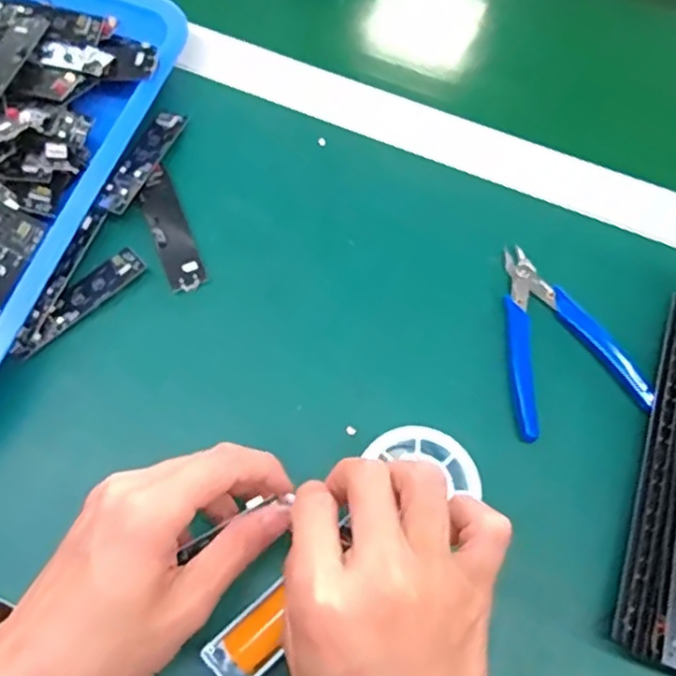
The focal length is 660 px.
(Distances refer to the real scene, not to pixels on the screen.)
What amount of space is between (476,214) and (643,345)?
12.8 cm

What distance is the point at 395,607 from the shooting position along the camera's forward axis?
9.56 inches

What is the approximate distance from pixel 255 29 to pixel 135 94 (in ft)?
0.835

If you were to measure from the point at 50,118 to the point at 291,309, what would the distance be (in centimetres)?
19.5

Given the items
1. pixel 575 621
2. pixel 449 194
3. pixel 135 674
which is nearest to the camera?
pixel 135 674

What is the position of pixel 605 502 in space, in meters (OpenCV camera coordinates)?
(0.144, 0.088, 0.374)

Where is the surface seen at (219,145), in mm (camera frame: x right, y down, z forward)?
(-80, -130, 438)

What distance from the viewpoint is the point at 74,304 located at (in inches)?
15.27

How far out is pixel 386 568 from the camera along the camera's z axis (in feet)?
0.813

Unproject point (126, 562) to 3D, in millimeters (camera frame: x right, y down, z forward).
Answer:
(-82, 86, 255)

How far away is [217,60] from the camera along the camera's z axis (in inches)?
18.17

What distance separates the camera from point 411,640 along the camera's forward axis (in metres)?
0.244

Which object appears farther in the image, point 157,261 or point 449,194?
point 449,194

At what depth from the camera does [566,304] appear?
416mm

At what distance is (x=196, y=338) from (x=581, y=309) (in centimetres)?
23.7

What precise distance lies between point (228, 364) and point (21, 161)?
17.8cm

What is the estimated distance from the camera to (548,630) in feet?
1.183

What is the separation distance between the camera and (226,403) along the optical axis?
41.6 centimetres

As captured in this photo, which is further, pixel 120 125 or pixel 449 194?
pixel 449 194

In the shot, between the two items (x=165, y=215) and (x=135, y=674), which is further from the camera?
(x=165, y=215)

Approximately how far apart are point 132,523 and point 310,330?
0.618 feet

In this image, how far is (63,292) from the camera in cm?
39.0

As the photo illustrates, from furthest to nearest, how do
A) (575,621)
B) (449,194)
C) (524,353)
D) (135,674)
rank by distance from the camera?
(449,194) → (524,353) → (575,621) → (135,674)
